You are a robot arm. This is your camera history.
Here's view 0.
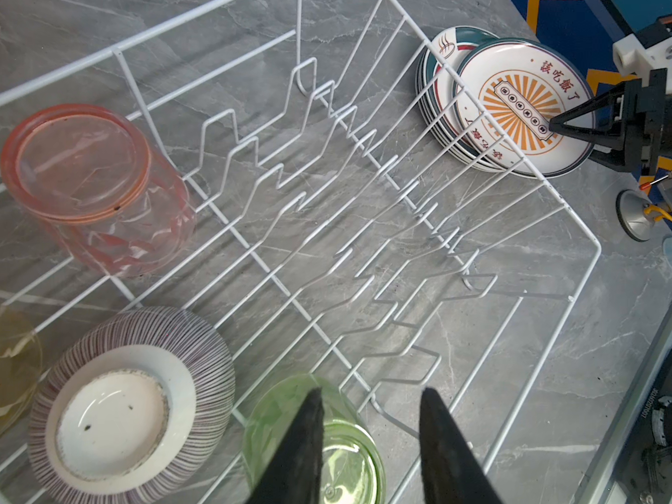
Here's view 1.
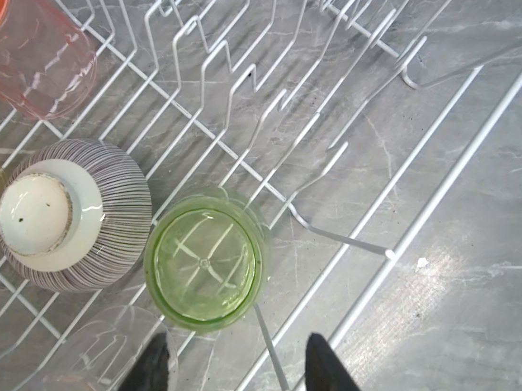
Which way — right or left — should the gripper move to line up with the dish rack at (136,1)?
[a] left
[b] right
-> a
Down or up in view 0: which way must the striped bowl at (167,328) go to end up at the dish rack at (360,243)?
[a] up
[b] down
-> a
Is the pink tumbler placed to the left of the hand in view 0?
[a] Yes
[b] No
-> a
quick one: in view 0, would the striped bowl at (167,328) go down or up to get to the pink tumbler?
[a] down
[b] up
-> b
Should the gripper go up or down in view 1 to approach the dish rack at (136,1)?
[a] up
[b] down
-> a
